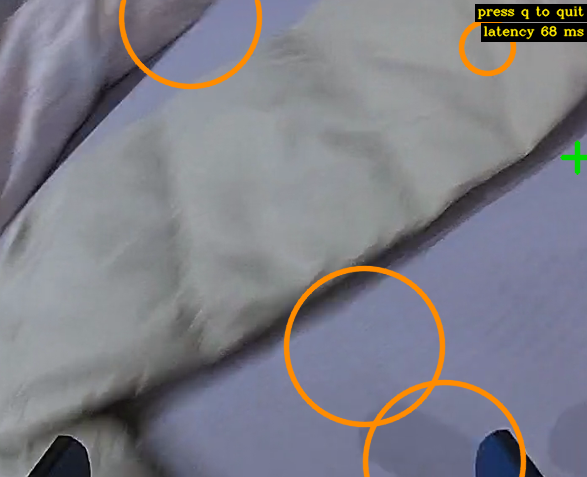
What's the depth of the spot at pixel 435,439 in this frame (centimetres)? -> 13.4 cm
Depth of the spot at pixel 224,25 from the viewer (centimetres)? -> 36.2 cm
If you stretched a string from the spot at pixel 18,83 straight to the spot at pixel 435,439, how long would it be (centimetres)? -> 38.2 cm
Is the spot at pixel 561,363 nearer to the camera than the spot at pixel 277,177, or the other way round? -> the spot at pixel 561,363
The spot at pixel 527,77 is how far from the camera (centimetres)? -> 15.9 cm
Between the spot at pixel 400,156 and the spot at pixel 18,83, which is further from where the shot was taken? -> the spot at pixel 18,83
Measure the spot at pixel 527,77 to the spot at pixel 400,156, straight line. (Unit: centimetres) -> 5.3 cm
